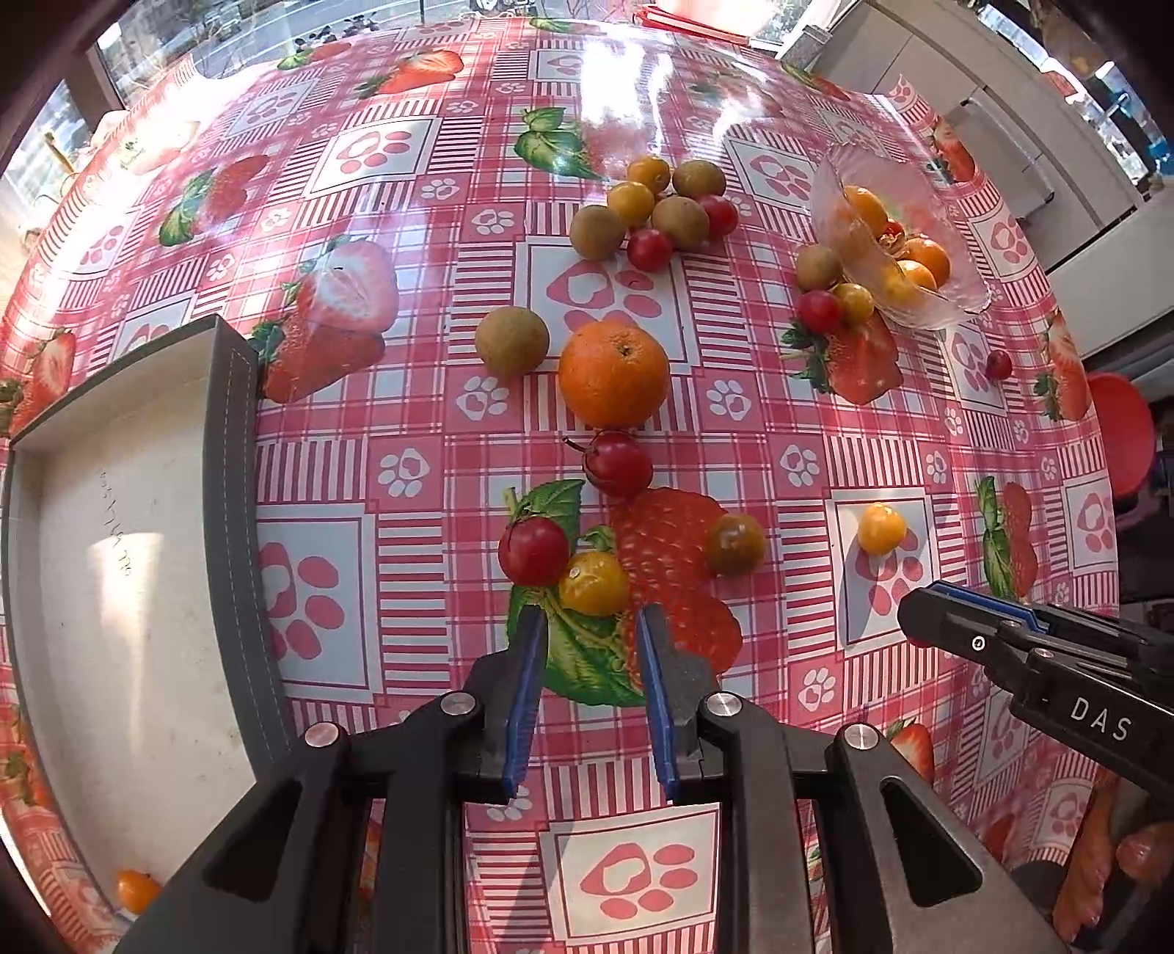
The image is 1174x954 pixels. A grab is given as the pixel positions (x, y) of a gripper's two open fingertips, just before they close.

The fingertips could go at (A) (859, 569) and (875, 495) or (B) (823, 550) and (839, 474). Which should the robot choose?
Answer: A

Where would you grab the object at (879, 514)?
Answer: [[861, 484], [876, 580]]

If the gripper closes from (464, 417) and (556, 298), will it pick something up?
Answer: Yes

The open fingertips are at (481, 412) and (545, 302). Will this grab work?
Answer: Yes

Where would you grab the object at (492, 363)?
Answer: [[463, 388], [555, 317]]

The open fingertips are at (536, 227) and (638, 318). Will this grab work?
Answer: No

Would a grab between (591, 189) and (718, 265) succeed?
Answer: Yes

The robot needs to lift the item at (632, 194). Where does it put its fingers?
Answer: [[594, 188], [733, 259]]

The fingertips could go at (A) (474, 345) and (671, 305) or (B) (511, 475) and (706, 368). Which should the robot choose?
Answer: B

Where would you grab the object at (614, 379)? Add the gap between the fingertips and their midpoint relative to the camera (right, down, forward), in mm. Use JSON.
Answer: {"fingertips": [[533, 430], [688, 406]], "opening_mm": 59, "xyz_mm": [8, -30, 161]}

